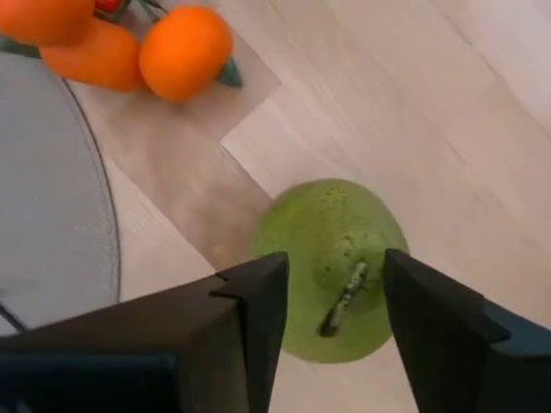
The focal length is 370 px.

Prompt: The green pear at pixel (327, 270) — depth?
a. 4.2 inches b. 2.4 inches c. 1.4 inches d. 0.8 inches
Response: a. 4.2 inches

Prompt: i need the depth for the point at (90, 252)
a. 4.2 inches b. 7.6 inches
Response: b. 7.6 inches

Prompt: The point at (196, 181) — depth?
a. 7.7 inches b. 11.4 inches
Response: a. 7.7 inches

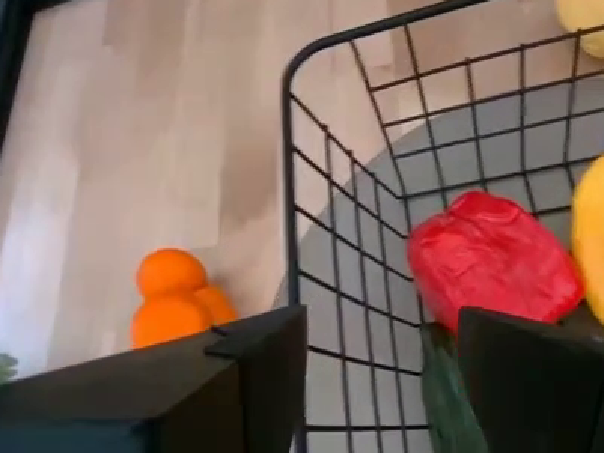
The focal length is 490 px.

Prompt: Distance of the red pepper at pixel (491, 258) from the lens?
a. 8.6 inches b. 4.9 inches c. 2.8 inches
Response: a. 8.6 inches

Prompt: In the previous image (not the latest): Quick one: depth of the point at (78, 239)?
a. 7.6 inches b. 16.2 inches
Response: a. 7.6 inches

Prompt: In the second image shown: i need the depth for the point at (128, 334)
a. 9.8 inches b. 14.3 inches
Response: b. 14.3 inches

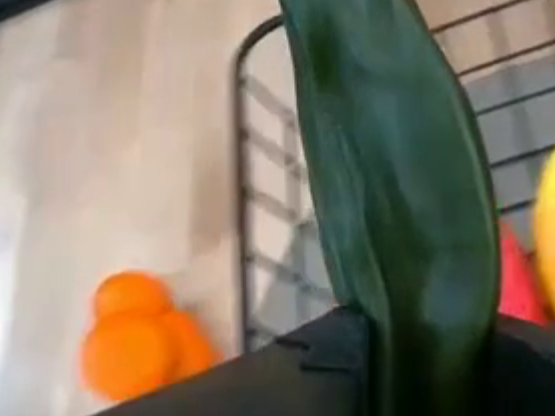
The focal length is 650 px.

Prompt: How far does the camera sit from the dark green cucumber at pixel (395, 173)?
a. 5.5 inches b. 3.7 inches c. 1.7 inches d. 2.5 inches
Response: b. 3.7 inches

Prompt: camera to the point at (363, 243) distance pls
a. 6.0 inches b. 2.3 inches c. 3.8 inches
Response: c. 3.8 inches

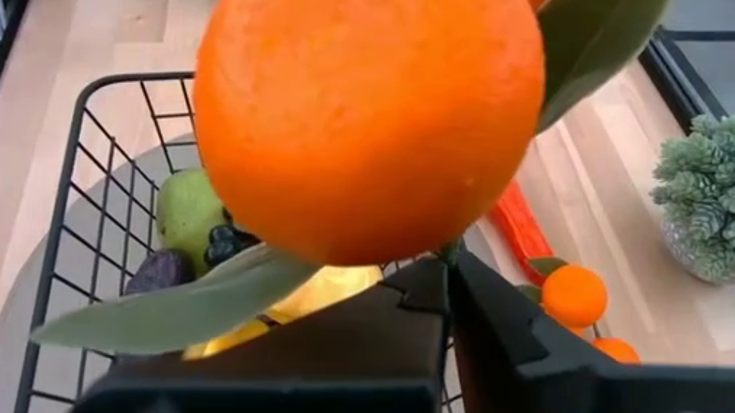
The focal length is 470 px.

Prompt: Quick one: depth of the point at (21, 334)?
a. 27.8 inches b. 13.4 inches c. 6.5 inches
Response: b. 13.4 inches

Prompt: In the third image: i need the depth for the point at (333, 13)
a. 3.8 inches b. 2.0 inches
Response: a. 3.8 inches

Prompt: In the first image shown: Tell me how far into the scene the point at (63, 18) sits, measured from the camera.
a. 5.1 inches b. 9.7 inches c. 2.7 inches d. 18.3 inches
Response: a. 5.1 inches

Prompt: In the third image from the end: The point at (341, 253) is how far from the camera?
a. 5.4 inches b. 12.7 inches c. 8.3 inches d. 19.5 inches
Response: b. 12.7 inches

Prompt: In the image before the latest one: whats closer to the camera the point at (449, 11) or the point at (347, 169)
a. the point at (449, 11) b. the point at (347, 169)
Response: b. the point at (347, 169)

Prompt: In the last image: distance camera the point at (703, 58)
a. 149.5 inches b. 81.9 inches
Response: b. 81.9 inches

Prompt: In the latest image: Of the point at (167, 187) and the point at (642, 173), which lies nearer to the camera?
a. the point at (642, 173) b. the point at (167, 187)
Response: b. the point at (167, 187)

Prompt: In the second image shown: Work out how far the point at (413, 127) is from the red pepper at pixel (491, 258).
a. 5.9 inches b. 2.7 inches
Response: a. 5.9 inches

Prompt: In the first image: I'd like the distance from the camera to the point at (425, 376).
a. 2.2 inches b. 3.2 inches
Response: b. 3.2 inches

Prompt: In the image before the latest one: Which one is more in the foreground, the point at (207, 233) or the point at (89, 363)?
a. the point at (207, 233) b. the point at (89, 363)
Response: b. the point at (89, 363)

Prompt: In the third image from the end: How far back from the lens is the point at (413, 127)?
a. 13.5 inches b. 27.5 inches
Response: a. 13.5 inches

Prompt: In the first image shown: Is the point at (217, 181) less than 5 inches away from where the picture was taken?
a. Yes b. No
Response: b. No

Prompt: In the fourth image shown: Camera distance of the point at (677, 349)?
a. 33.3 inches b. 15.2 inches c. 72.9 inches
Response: b. 15.2 inches

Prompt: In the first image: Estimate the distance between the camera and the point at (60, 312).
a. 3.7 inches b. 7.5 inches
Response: b. 7.5 inches

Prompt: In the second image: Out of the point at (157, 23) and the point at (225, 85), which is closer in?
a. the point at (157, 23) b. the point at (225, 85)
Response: b. the point at (225, 85)

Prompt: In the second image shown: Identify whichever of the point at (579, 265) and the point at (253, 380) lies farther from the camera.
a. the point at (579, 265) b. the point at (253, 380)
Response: a. the point at (579, 265)

